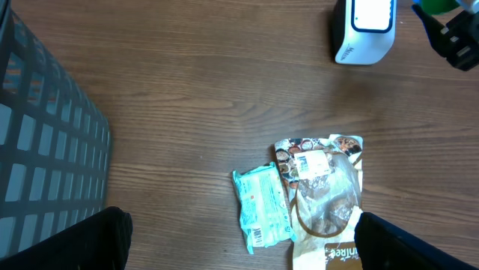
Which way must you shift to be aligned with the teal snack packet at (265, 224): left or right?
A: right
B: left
A: right
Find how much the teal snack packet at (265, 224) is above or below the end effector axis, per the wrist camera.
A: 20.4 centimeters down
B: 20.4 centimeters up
A: 20.4 centimeters down
